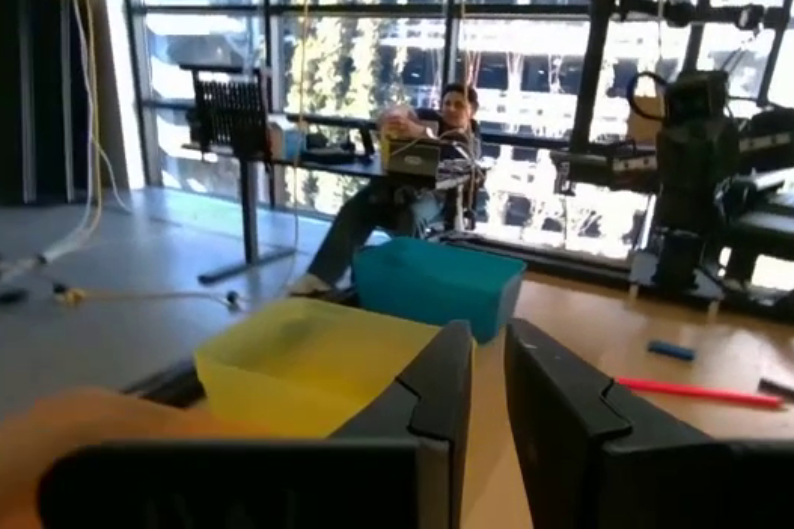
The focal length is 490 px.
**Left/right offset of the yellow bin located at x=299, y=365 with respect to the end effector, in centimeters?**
14.6 cm left

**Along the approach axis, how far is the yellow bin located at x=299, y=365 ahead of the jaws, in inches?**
around 11.8 in

